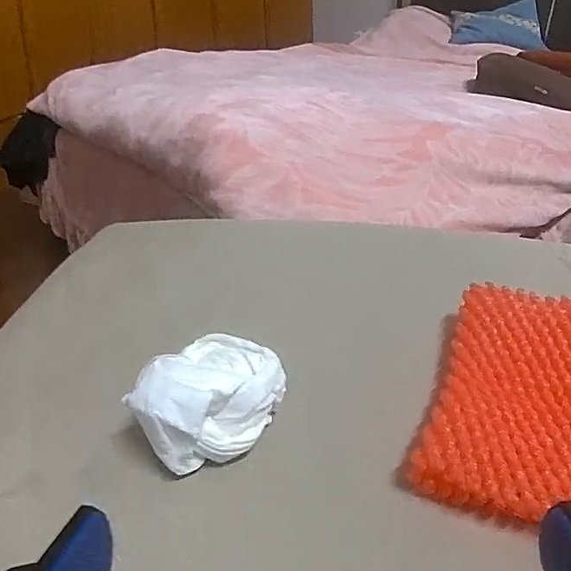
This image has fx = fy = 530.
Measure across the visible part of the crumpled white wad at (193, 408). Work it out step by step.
True size ≈ 6.8 cm
Edges: (142, 431), (283, 370)
Size in the image = √((283 − 142)² + (431 − 370)²) = 154 px
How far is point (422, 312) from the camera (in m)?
0.329
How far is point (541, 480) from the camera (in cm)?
20.2
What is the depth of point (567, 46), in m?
1.812
